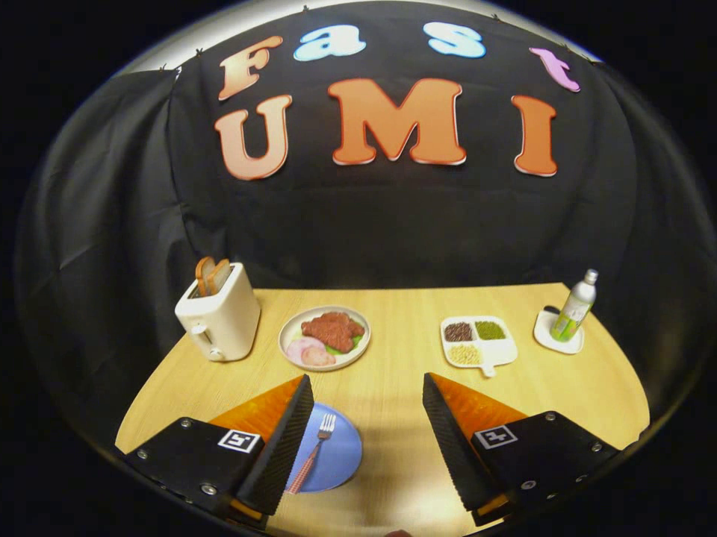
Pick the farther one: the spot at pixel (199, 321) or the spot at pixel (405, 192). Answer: the spot at pixel (405, 192)
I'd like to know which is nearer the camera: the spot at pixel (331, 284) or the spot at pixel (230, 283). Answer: the spot at pixel (230, 283)
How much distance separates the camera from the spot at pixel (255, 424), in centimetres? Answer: 7.9 cm
